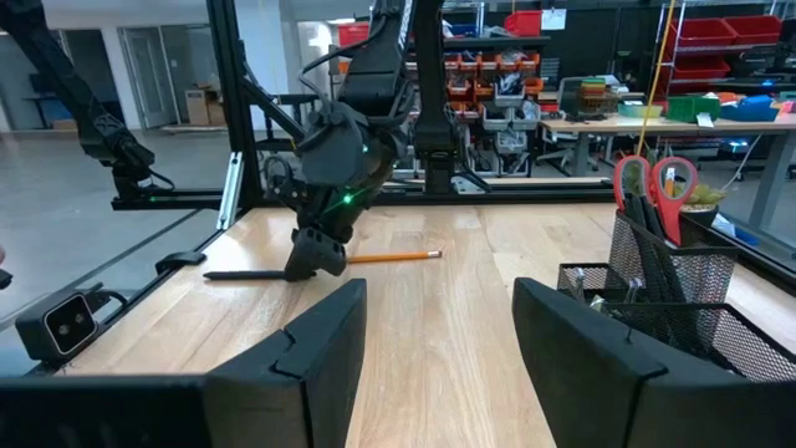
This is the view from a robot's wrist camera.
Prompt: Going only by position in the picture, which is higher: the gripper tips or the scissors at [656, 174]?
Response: the scissors at [656, 174]

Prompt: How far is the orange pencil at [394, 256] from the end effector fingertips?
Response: approximately 437 millimetres

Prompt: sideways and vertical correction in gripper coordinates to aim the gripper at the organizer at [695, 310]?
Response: right 233 millimetres, then down 124 millimetres

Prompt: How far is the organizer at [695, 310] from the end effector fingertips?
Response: approximately 323 millimetres

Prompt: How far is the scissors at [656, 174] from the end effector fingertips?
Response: approximately 392 millimetres

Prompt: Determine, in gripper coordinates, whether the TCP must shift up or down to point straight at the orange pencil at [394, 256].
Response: down

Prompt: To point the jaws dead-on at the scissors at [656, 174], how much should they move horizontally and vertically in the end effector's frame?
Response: right 249 millimetres, then down 38 millimetres

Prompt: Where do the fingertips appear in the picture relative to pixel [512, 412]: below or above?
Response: above

